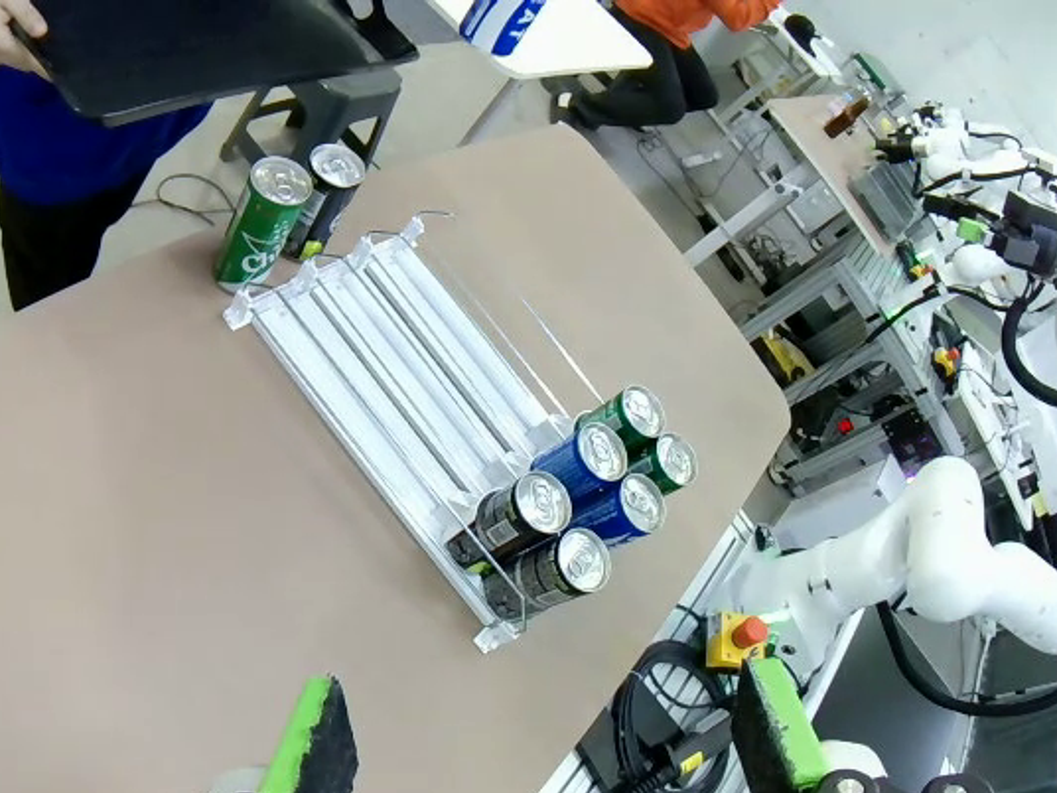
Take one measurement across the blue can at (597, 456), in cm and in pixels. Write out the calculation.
Physical size ≈ 5.8 cm
Edges: (563, 480), (620, 442)
Size in pixels = sqrt((620 - 563)^2 + (480 - 442)^2) = 69 px
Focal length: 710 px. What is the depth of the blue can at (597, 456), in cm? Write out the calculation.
Distance = focal length * physical size / size in pixels = 710 * 5.8 / 69 = 59.7 cm
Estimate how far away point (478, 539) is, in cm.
57.8
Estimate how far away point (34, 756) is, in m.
0.393
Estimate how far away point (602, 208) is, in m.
0.987
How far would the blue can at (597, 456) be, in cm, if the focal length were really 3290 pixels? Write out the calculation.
Distance = focal length * physical size / size in pixels = 3290 * 5.8 / 69 = 276.6 cm
